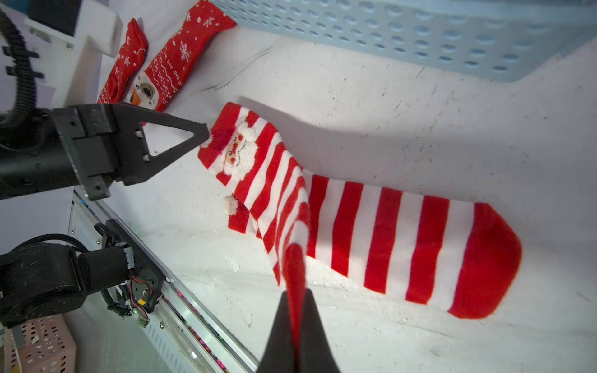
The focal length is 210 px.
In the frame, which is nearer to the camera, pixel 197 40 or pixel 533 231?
pixel 533 231

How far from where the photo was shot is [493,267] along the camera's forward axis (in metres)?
0.135

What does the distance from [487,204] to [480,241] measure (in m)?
0.024

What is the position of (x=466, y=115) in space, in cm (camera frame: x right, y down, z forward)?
(12.5, -4.5, 15.1)

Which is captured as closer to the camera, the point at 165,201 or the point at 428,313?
the point at 428,313

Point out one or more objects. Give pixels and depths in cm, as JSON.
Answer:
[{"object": "top striped sock", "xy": [265, 168], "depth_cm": 20.8}]

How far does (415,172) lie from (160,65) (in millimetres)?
366

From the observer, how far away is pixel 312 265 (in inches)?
8.30

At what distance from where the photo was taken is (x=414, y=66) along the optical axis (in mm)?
167

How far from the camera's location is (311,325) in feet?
0.233

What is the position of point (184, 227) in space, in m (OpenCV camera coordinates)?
(-0.163, 0.062, 0.311)

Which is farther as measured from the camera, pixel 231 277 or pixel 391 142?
pixel 231 277

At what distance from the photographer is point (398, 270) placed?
0.529ft

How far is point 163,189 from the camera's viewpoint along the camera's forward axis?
13.26 inches

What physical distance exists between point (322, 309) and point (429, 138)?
0.569 ft

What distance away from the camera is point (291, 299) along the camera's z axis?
3.23 inches

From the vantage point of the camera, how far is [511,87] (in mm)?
139

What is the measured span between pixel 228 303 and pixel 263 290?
6.3 cm
